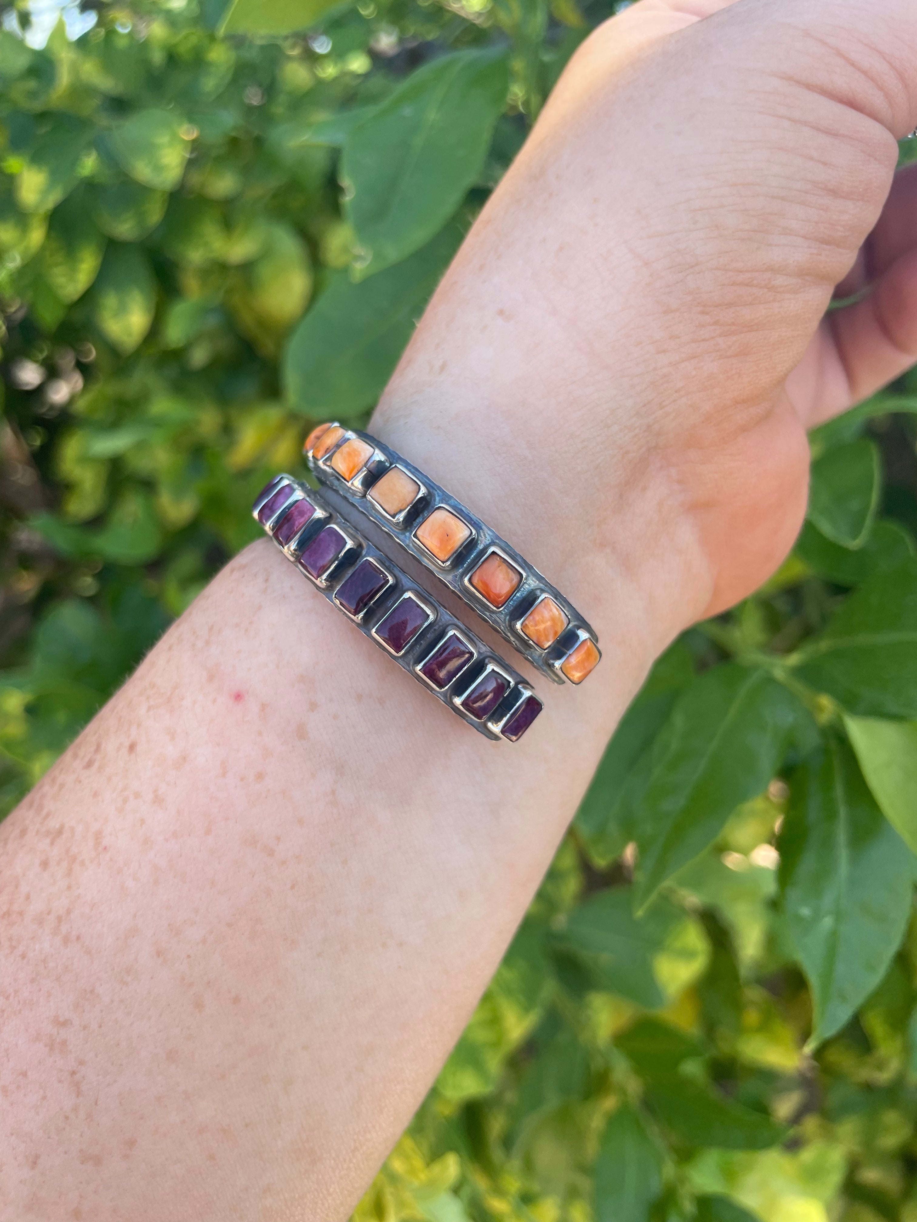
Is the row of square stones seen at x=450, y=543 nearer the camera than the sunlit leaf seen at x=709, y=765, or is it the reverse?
The closer one is the row of square stones.
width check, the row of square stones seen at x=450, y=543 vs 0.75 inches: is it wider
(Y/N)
N
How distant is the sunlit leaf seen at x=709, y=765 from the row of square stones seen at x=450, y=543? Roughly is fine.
I'd say 8 centimeters.
